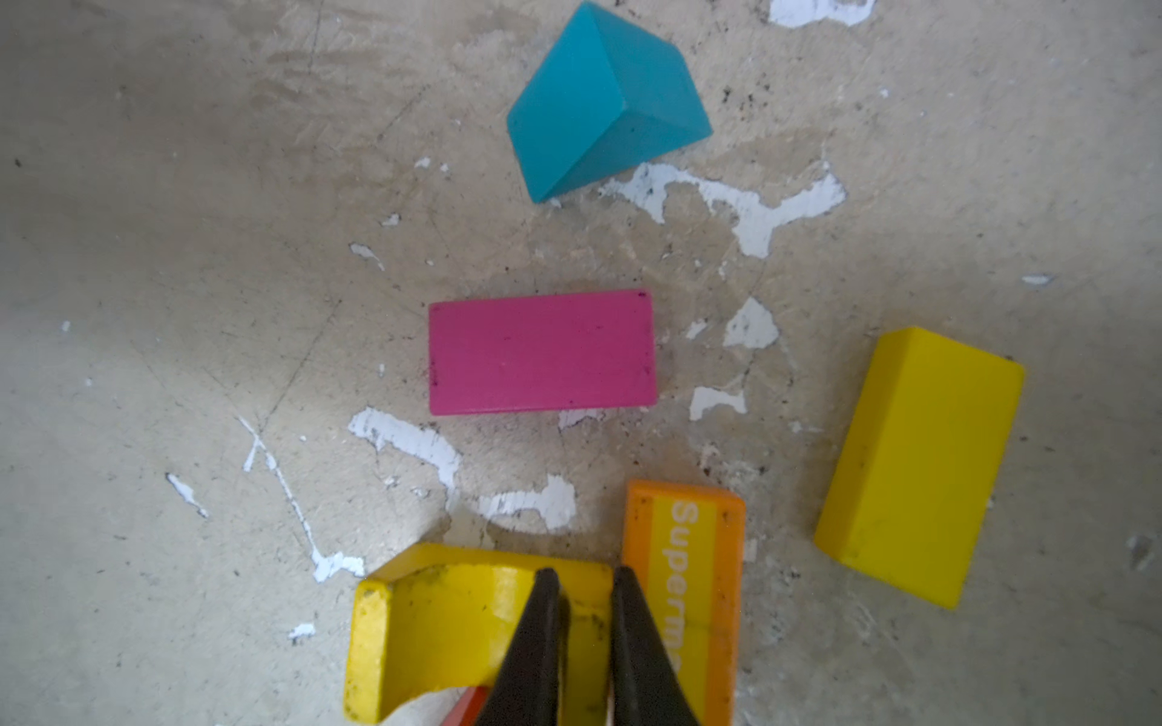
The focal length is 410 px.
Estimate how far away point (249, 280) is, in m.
0.13
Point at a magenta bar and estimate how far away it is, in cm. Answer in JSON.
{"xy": [540, 351], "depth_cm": 10.7}
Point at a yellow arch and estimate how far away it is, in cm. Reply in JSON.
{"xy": [440, 616], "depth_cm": 10.2}
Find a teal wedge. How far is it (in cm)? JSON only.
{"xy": [604, 100], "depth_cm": 10.0}
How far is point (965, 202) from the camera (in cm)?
11.7
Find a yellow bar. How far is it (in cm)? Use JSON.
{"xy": [917, 464], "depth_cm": 9.8}
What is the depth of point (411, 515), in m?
0.12
